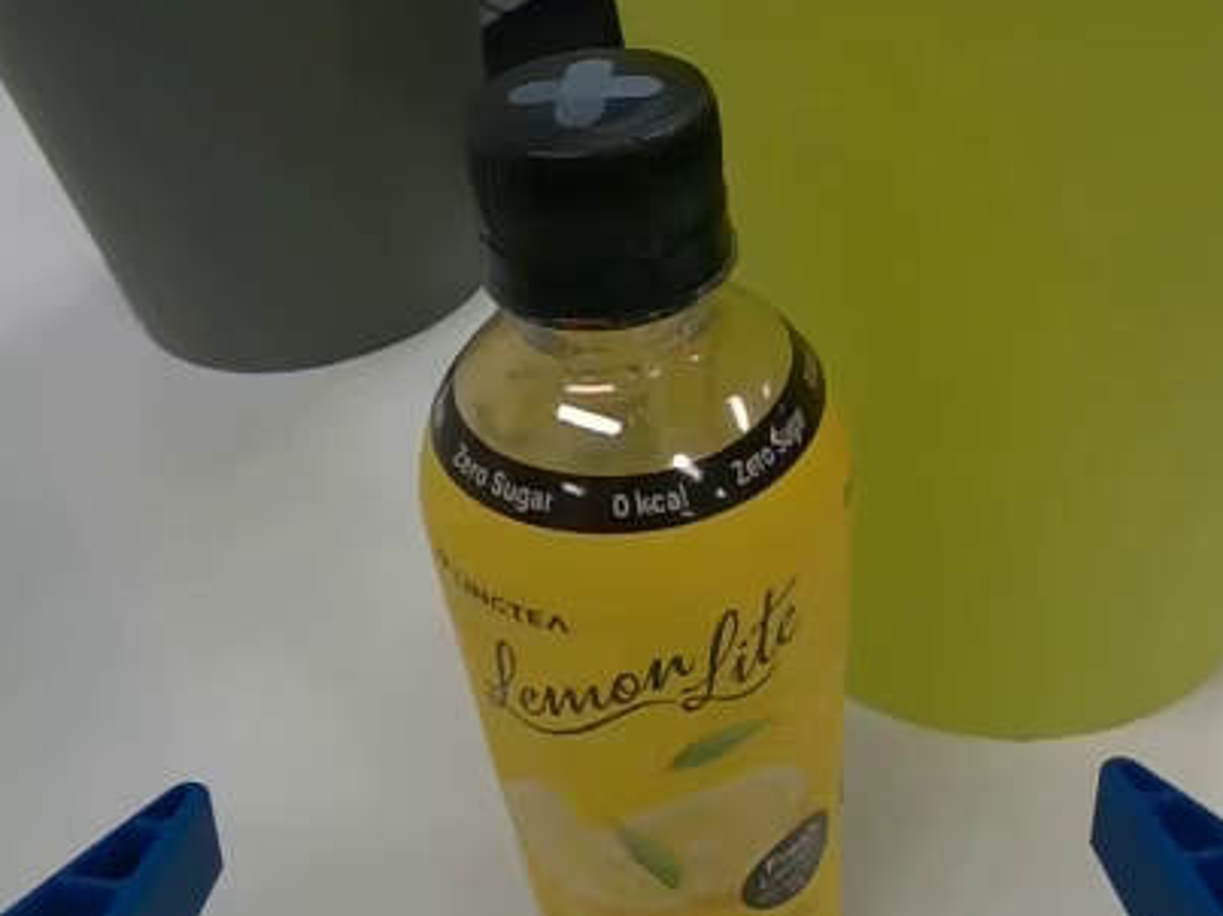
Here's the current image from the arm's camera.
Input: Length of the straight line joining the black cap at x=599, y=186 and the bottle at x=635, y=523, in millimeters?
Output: 41 mm.
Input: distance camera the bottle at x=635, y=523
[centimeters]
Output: 14.7 cm.
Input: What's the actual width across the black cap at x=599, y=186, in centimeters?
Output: 2.8 cm.
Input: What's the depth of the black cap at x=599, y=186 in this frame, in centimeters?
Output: 13.1 cm.
